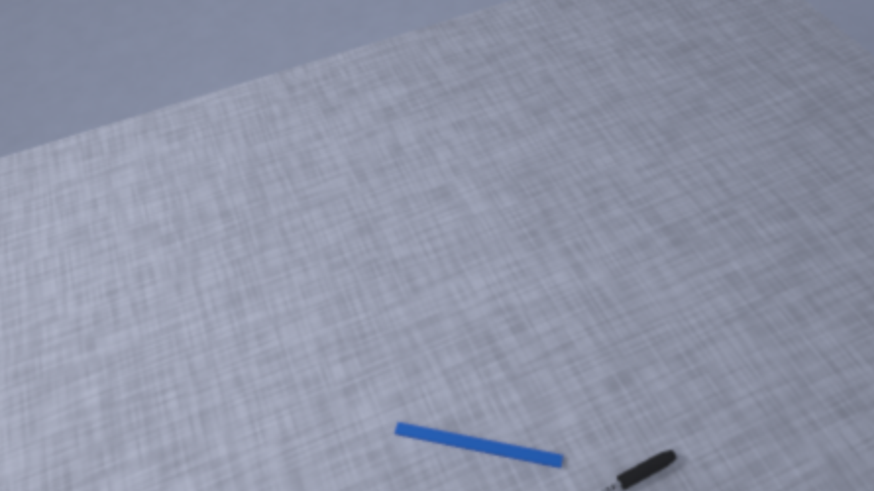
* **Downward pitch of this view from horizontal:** 51°
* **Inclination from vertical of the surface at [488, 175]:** 90°
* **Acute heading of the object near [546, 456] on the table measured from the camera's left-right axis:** 16°
